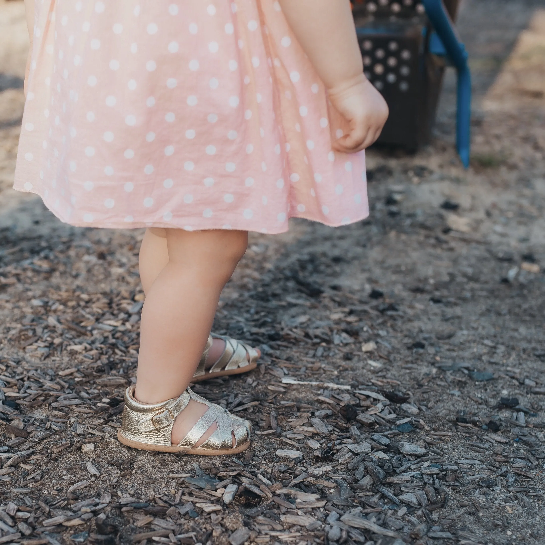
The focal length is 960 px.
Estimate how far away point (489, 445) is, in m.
1.04
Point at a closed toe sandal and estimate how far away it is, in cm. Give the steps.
Position in the image: (164, 417)
Opposite edges: (122, 419), (249, 435)
Size in the image = √((249 - 122)² + (435 - 419)²) = 128 px
Real size ≈ 12.9 cm
Distance = focal length · real size / size in the image = 960 · 12.9 / 128 = 96.8 cm
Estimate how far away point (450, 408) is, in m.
1.12
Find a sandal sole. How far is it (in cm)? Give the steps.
Position in the image: (179, 448)
Opposite edges: (119, 441), (246, 449)
Size in the image = √((246 - 119)² + (449 - 441)²) = 127 px
Real size ≈ 12.9 cm
Distance = focal length · real size / size in the image = 960 · 12.9 / 127 = 97.5 cm
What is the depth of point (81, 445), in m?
0.99
